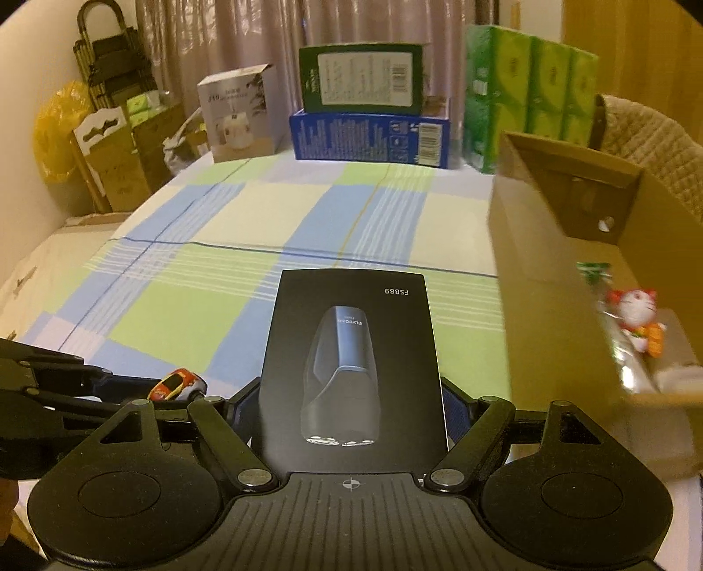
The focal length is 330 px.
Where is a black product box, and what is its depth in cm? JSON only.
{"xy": [350, 397], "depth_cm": 12.0}
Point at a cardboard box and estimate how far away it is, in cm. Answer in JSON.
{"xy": [240, 102], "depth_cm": 51.3}
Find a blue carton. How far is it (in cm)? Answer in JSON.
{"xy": [408, 139], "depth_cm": 49.3}
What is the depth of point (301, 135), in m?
0.533
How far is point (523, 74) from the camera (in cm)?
37.5
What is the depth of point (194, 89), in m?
1.382
